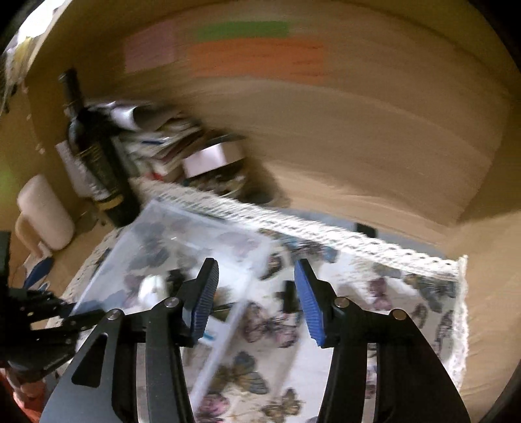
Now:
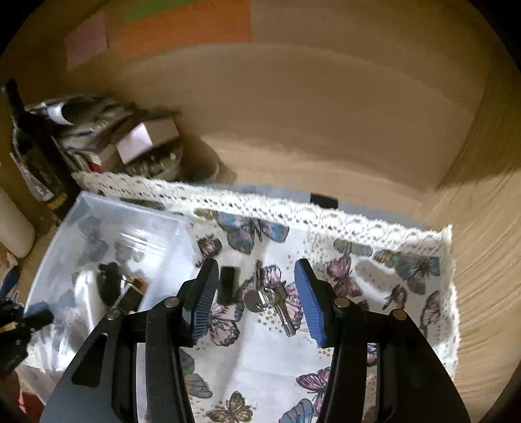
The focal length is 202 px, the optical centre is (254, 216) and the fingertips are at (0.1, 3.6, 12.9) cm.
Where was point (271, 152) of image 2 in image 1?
[324, 184]
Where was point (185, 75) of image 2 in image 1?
[257, 104]
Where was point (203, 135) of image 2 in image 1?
[266, 162]
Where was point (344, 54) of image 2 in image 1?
[396, 106]
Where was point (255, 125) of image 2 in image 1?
[315, 159]
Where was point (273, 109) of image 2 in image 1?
[332, 147]
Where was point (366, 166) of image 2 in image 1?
[402, 202]
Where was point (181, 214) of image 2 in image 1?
[248, 232]
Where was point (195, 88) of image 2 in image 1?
[265, 118]
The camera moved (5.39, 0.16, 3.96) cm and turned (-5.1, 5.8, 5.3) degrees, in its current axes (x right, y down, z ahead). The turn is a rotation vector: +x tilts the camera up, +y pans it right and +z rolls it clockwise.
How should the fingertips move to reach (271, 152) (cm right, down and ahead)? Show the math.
Same point in image 1: (324, 184)
Lens distortion: too large to triangulate
Estimated depth ~ 28.2 cm
Right of the camera ~ 2.3 cm
Down from the camera ~ -9.2 cm
From the fingertips = (right, down, depth) - fingertips = (2.3, -9.2, 28.2) - (0.1, 3.6, 12.9) = (2.2, -12.8, 15.3) cm
Between the fingers? no
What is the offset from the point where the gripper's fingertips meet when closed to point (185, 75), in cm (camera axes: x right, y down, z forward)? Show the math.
Same point in image 1: (257, 104)
Lens distortion: too large to triangulate
Estimated depth ~ 21.0 cm
Right of the camera ~ -9.3 cm
Down from the camera ~ -18.9 cm
From the fingertips = (right, down, depth) - fingertips = (-9.3, -18.9, 21.0) - (0.1, 3.6, 12.9) = (-9.4, -22.5, 8.1) cm
Between the fingers? no
